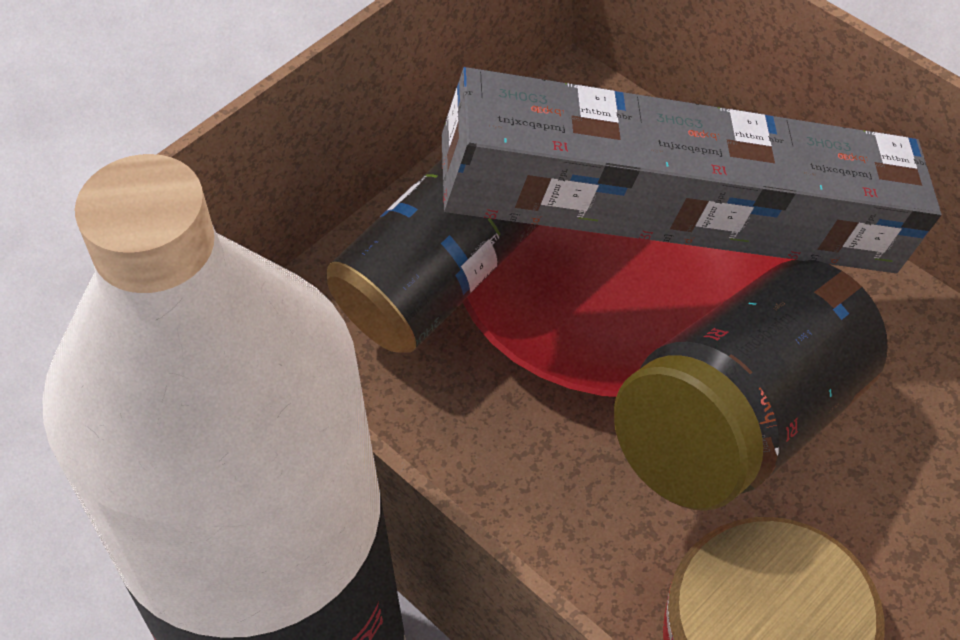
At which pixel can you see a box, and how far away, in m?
[683,173], 0.558 m

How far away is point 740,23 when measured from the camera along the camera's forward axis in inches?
27.00

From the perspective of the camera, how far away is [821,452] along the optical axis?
2.114ft

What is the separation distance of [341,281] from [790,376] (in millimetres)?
197

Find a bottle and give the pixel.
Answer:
(216, 426)

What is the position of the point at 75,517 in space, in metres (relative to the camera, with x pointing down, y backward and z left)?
(0.088, -0.639, 0.180)

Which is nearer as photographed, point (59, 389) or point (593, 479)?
point (59, 389)

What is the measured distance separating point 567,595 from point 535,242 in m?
0.186

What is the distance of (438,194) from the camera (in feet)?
2.057

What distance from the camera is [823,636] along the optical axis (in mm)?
558

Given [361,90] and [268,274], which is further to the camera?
[361,90]

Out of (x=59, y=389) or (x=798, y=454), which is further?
(x=798, y=454)

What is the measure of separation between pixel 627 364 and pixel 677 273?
6.0 cm

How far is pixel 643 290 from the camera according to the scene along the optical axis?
69.3 centimetres

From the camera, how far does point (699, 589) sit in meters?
0.571

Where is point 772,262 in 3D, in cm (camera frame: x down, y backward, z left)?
(-2.7, -68.1, -13.9)

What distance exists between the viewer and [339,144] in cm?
68.6

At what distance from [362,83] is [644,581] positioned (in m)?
0.262

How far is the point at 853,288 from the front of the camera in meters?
0.588
